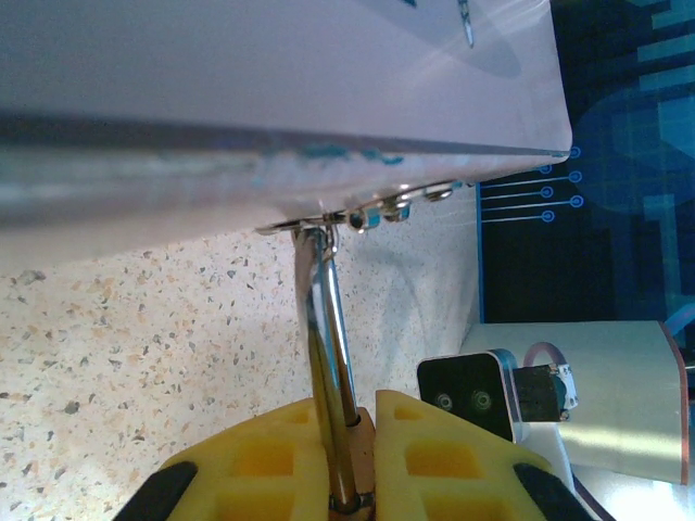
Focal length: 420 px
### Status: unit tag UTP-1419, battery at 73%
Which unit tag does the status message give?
UTP-1419

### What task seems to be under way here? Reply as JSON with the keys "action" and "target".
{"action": "gripping", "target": "shiny metal shackle piece"}

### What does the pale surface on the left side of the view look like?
Speckled, like terrazzo stone

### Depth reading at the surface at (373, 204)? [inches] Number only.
2.8

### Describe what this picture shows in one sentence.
Yellow gripper fingers close around a piece with shiny metal bars that reach up to metal fittings on the edge of a white object, with a speckled surface behind.

